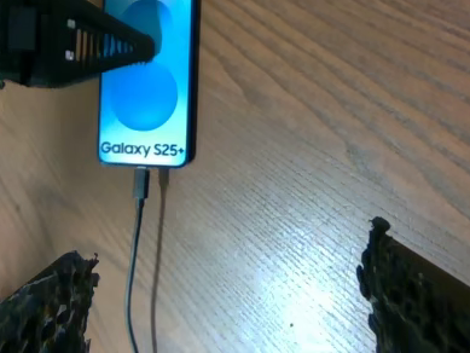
Could you tell me how far to the left or right the phone at pixel x=146, y=137 is from the fingers? 2.0 in to the left
how far do I still have to push forward to be even with the phone at pixel x=146, y=137 roughly 7.9 in
